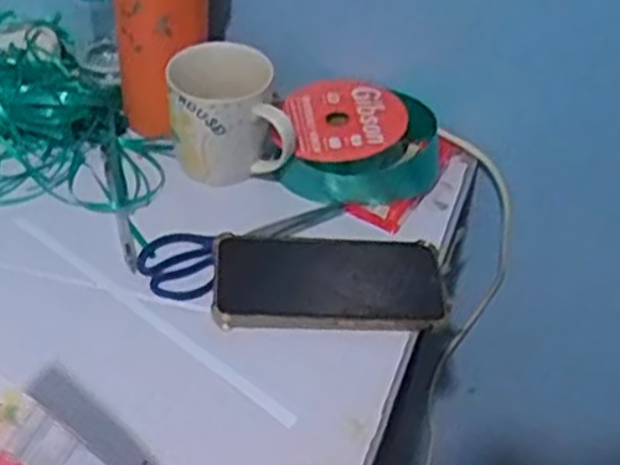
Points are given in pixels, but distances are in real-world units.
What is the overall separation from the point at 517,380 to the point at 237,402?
1.537ft

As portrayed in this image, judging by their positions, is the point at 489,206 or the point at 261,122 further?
the point at 489,206

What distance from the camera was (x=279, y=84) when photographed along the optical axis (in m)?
0.784

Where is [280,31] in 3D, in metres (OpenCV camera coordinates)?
(-0.027, -0.174, 0.731)

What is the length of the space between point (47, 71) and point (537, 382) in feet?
1.962

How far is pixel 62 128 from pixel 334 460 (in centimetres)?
38.6

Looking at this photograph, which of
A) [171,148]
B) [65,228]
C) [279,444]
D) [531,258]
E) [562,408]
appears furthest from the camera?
[562,408]

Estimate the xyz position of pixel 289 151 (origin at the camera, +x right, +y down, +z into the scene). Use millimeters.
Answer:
(-17, -63, 657)

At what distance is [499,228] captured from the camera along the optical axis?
78.8cm

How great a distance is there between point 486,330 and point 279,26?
1.264 ft

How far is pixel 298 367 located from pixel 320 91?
10.65 inches

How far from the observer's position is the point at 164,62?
0.671 meters

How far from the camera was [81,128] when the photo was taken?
709 mm

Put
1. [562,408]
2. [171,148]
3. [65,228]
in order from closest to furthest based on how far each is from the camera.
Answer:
1. [65,228]
2. [171,148]
3. [562,408]

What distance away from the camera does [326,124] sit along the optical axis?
2.260 feet

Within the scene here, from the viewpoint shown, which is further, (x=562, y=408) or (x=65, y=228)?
(x=562, y=408)

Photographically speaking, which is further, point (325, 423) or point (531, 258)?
point (531, 258)

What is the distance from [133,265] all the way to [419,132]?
0.275m

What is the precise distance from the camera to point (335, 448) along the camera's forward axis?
515 mm

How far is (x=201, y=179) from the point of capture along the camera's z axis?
2.275ft

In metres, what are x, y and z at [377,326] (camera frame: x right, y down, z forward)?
(0.047, 0.067, 0.584)

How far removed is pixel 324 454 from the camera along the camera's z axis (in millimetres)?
511

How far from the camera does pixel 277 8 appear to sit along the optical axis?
709 mm
